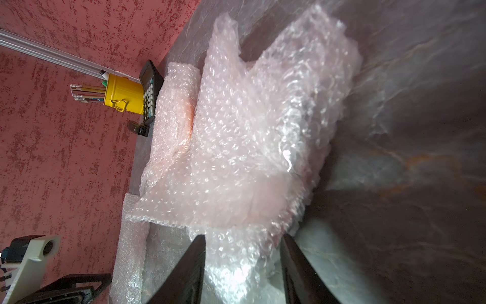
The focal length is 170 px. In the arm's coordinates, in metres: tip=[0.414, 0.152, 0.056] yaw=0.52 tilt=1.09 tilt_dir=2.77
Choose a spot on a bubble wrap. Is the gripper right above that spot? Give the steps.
Bubble wrap: at (233, 191)
Spot straight below the gripper: (251, 244)
Gap right in the picture: about -0.014 m
Gap up in the picture: about 0.029 m
Picture right, in the arm's axes = (cos(yaw), sin(yaw)) = (cos(0.52), sin(0.52)) = (0.868, 0.497)
Picture up, in the arm's axes = (-sin(yaw), cos(yaw)) = (-0.497, 0.868)
Move = gap right * picture right + gap up * picture up = -0.014 * (0.868, 0.497) + 0.029 * (-0.497, 0.868) = (-0.027, 0.018) m
Goal = tip + move = (0.414, 0.152) + (-0.027, 0.018) = (0.387, 0.170) m
Length of the move = sqrt((-0.027)^2 + 0.018^2) = 0.032 m
Lined up (within 0.02 m)? 0.032 >= 0.02, so no
